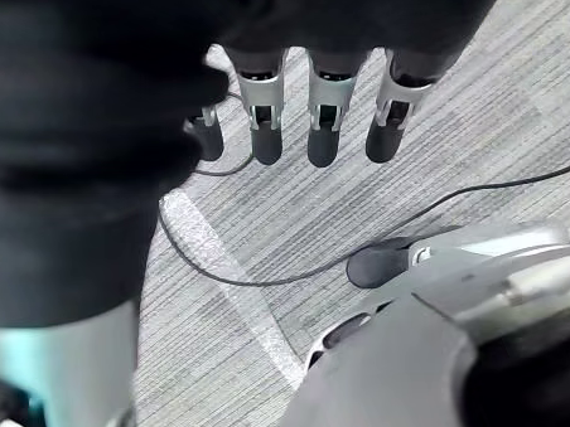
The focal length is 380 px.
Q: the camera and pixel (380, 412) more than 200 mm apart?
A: No.
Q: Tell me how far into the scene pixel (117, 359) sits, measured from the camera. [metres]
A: Roughly 0.066 m.
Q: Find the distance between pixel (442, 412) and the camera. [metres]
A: Pixel (442, 412) sits about 0.088 m away.
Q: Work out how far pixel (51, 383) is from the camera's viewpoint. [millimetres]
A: 58 mm or so.
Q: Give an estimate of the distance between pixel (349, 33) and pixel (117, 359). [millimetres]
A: The distance is about 80 mm.
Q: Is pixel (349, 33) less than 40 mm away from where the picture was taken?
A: No.
